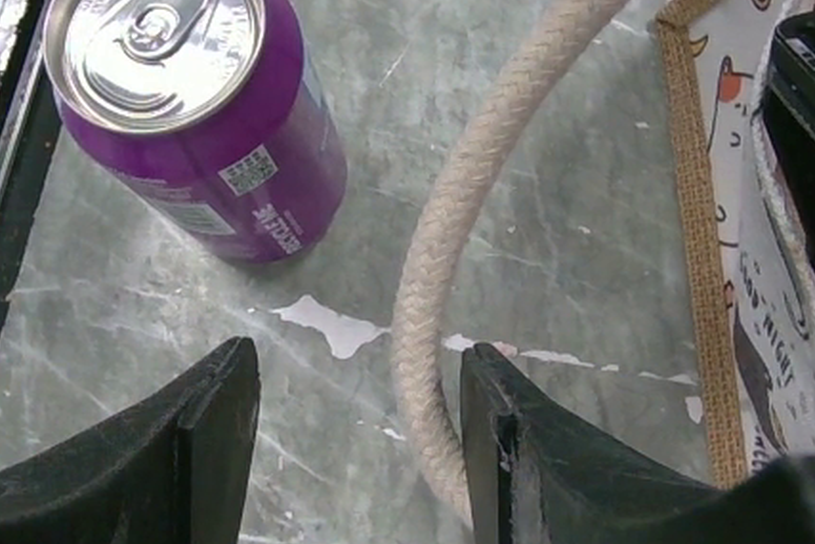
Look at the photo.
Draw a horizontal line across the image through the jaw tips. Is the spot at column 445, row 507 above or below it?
below
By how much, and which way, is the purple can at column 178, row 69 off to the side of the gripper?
left by 0.046 meters
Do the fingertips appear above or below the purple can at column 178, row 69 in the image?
below
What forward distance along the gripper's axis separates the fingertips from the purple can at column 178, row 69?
0.064 meters
